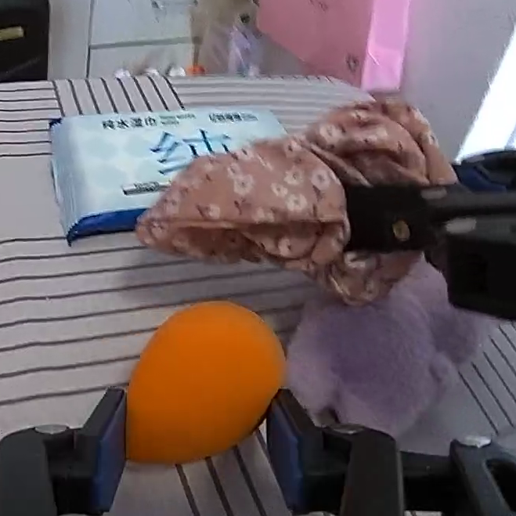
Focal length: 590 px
(1) I need to know which is nearer the camera, the purple plush near [379, 362] or the orange sponge near [210, 373].
Solution: orange sponge
(2) Ignore everything else; how wide is the orange sponge near [210, 373]? Answer in m.
Solution: 0.038
